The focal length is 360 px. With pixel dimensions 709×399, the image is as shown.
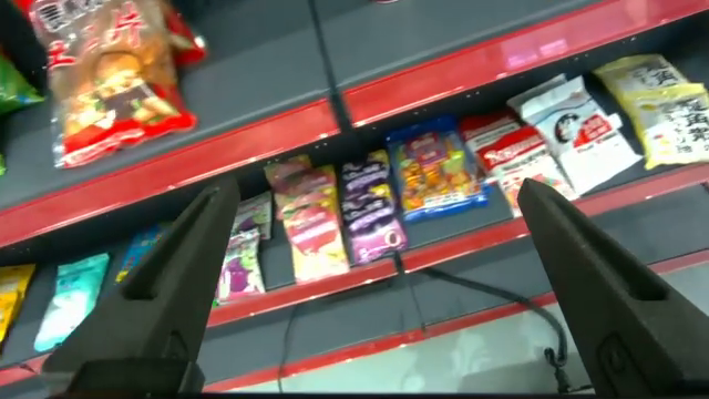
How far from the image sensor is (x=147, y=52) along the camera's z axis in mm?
421

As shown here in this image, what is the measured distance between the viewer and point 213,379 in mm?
1090

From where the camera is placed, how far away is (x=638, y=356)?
7.5cm

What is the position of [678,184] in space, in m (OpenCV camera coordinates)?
(0.605, -0.046, 0.686)

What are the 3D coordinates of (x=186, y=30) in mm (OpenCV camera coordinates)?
(-231, -245, 502)

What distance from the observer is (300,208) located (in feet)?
2.59

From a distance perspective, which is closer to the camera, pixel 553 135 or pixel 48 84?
pixel 48 84

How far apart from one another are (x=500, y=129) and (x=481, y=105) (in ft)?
0.28

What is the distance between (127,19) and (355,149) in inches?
20.56

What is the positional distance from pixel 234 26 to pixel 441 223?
0.50 metres

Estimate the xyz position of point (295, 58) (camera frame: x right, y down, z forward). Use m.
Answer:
(-0.071, -0.181, 0.440)

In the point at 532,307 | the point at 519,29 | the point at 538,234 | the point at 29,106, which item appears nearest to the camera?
the point at 538,234

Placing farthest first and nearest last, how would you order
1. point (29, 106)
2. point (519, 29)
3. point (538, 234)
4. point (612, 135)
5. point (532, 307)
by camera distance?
point (532, 307), point (612, 135), point (29, 106), point (519, 29), point (538, 234)

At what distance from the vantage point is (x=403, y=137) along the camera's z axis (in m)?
0.82

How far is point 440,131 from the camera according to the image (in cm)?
80.5

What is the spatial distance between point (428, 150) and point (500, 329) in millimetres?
587

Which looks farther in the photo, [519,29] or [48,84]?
[48,84]

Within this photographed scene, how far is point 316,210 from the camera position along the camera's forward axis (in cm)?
77.6

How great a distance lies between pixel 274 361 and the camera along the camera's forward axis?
3.508 ft

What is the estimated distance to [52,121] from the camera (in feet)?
1.73

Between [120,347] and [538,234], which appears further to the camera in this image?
[538,234]

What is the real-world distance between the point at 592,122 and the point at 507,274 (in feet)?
1.55

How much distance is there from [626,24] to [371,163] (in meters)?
0.53
